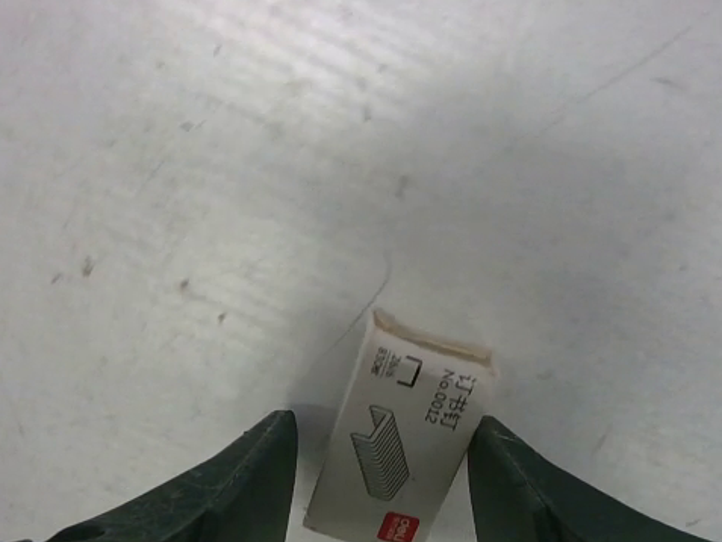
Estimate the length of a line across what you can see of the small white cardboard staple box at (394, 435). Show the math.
Actual span ≈ 3.1 cm
Opposite edges: (337, 417), (461, 458)
Apparent span = √((461 − 337)² + (458 − 417)²) = 131 px
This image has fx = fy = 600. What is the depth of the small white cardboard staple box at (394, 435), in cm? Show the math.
Distance = focal length × actual span ÷ apparent span = 600 × 3.1 ÷ 131 = 14.2 cm
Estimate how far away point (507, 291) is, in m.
0.138
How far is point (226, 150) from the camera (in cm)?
13.0
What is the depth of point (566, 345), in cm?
14.2
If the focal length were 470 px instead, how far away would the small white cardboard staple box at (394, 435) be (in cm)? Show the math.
Distance = focal length × actual span ÷ apparent span = 470 × 3.1 ÷ 131 = 11.1 cm
